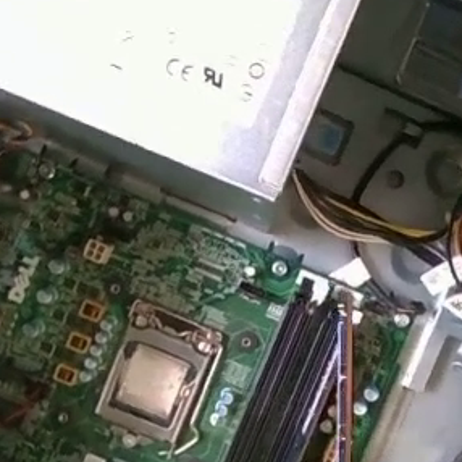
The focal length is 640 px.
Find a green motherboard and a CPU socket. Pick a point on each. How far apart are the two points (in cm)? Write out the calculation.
Green motherboard: pixel (99, 352), depth ~ 33.5 cm
CPU socket: pixel (168, 356), depth ~ 34.0 cm
Offset in the image plane ~ 3.6 cm
Depth offset = 34.0 - 33.5 = 0.5 cm
Distance = sqrt(offset in the image plane**2 + depth offset**2) = sqrt(3.6**2 + 0.5**2) = 3.6 cm
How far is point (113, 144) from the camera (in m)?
0.227
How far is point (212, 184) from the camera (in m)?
0.226
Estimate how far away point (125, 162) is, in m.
0.293
